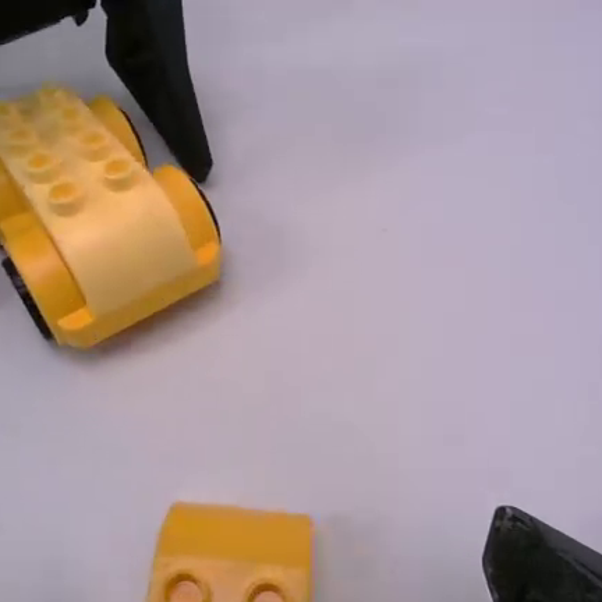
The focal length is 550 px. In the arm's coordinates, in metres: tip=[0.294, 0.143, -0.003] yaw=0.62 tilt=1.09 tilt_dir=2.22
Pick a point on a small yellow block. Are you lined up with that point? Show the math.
Small yellow block: pixel (227, 559)
Where the gripper would land if lowered vertically: (230, 565)
Offset right in the image ≈ 0.000 m
Offset up in the image ≈ 0.001 m
Image right, in the arm's axes = (cos(yaw), sin(yaw)) = (cos(0.62), sin(0.62)) = (0.814, 0.581)
Image up, in the arm's axes = (-sin(yaw), cos(yaw)) = (-0.581, 0.814)
Move = offset right × image right + offset up × image up = 0.000 × (0.814, 0.581) + 0.001 × (-0.581, 0.814) = (-0.001, 0.001) m
Goal = tip + move = (0.294, 0.143) + (-0.001, 0.001) = (0.293, 0.144) m
Distance to move = √((-0.001)² + 0.001²) = 0.001 m
Lined up (within 0.02 m)? 0.001 < 0.02, so yes
